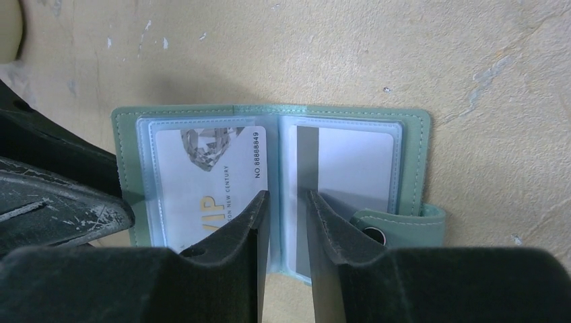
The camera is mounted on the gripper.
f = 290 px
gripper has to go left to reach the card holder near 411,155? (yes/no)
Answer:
No.
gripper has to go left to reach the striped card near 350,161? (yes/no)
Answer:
No.
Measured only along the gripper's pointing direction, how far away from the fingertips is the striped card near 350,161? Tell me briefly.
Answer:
Close to 0.6 centimeters.
